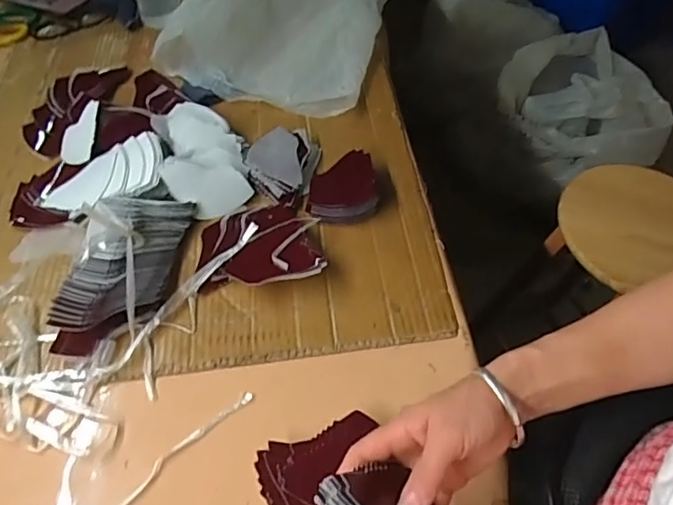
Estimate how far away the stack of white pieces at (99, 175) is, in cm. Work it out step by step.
Opposite edges: (39, 206), (160, 142)
Physical span ≈ 16.8 cm
Span in pixels = sqrt((160 - 39)^2 + (206 - 142)^2) = 137 px
Focal length ≈ 530 px
Distance = focal length * physical span / span in pixels = 530 * 16.8 / 137 = 65.0 cm
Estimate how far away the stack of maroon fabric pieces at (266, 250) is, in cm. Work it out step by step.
Opposite edges: (197, 267), (321, 248)
Physical span ≈ 14.4 cm
Span in pixels = sqrt((321 - 197)^2 + (267 - 248)^2) = 125 px
Distance = focal length * physical span / span in pixels = 530 * 14.4 / 125 = 61.1 cm
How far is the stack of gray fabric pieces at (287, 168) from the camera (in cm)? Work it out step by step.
Opposite edges: (243, 159), (320, 159)
Physical span ≈ 9.9 cm
Span in pixels = 320 - 243 = 77 px
Distance = focal length * physical span / span in pixels = 530 * 9.9 / 77 = 68.1 cm
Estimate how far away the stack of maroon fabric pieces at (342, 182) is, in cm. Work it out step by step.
Opposite edges: (307, 198), (380, 197)
Physical span ≈ 9.1 cm
Span in pixels = sqrt((380 - 307)^2 + (198 - 197)^2) = 73 px
Distance = focal length * physical span / span in pixels = 530 * 9.1 / 73 = 66.1 cm
